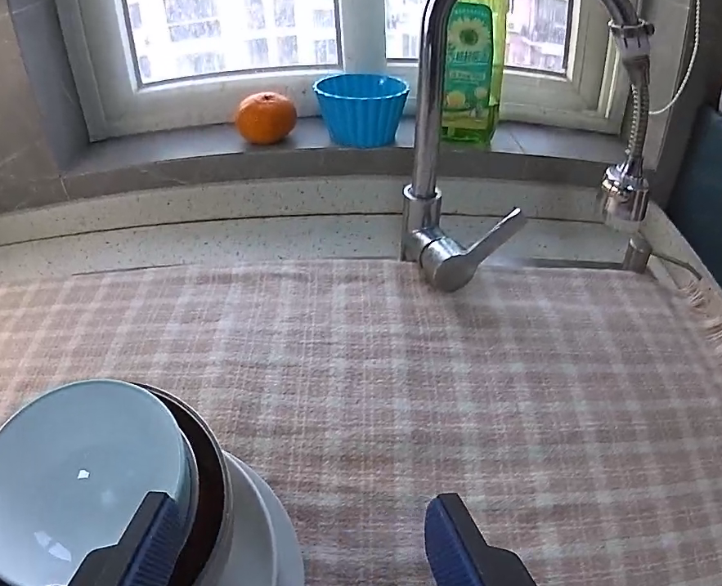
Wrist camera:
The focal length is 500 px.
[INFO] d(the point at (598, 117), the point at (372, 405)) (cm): 59
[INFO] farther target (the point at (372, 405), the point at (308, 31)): point at (308, 31)
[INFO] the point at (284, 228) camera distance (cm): 60
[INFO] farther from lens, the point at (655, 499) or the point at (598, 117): point at (598, 117)
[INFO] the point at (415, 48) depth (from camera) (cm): 65
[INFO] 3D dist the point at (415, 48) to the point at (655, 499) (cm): 61
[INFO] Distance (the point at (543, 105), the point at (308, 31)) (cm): 35
